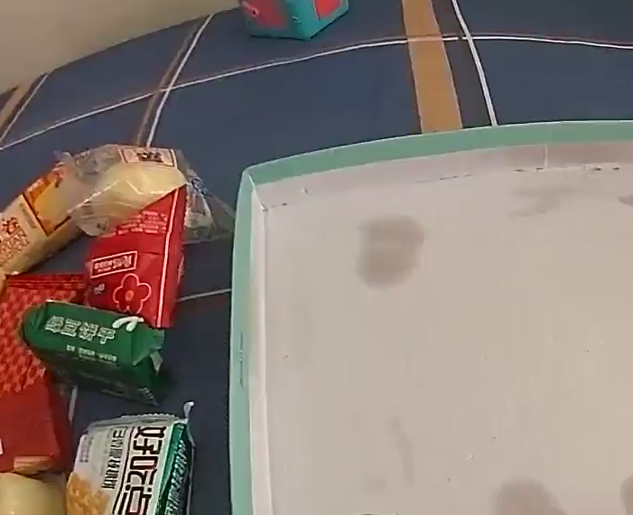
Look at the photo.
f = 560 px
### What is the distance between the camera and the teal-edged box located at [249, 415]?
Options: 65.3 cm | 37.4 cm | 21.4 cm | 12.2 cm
21.4 cm

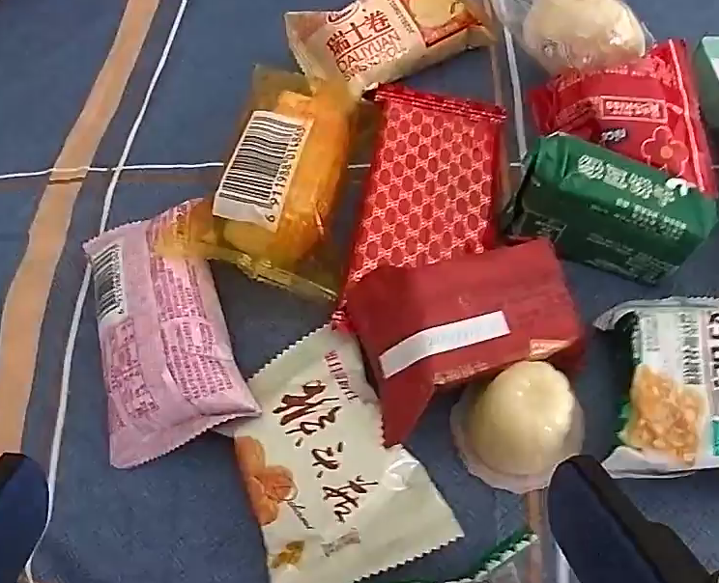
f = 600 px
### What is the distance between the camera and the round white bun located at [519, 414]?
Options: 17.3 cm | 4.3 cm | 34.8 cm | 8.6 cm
17.3 cm

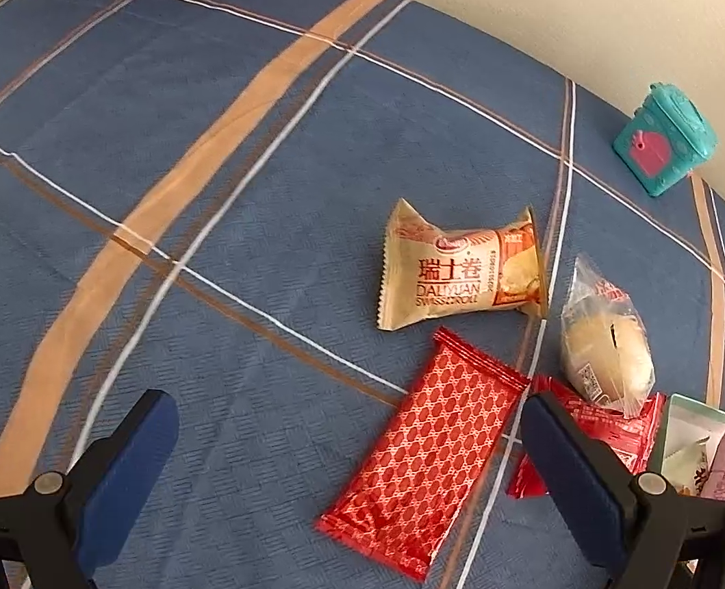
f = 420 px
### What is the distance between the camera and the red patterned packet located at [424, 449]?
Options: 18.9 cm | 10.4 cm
18.9 cm

